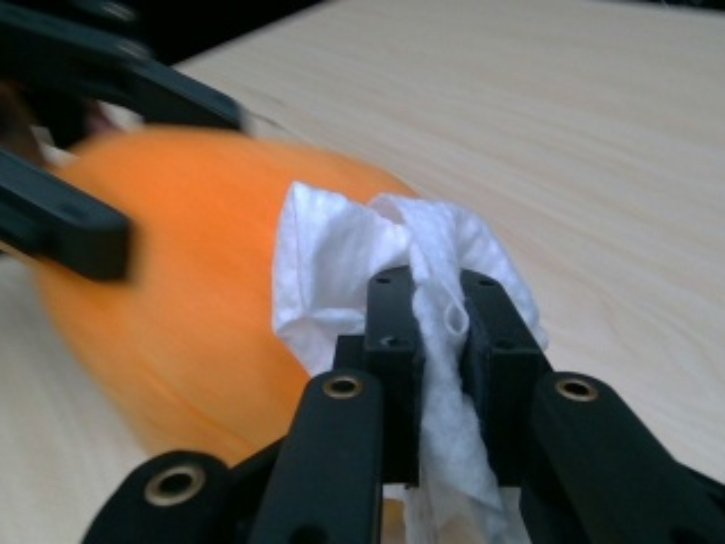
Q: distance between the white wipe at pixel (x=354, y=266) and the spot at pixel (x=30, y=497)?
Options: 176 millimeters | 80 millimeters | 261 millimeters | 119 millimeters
176 millimeters
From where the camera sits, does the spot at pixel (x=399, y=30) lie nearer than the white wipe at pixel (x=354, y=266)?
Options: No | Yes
No
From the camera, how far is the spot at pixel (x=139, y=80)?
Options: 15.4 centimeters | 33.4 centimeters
15.4 centimeters
